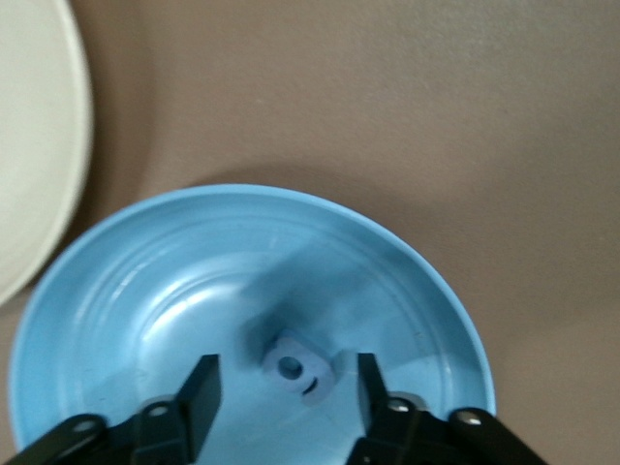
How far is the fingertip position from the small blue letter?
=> 5 millimeters
